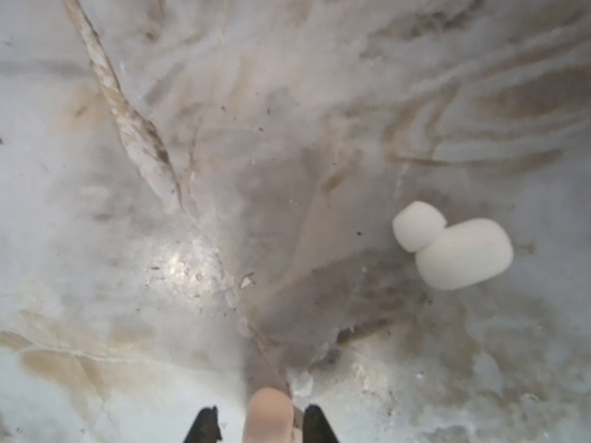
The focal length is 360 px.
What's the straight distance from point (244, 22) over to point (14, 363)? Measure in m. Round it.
0.13
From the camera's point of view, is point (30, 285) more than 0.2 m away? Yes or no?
no
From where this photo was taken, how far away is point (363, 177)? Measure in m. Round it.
0.10
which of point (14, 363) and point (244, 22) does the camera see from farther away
point (14, 363)
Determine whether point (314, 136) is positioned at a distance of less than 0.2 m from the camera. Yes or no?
yes
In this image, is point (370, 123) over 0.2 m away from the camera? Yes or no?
no
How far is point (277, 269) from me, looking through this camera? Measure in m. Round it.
0.10
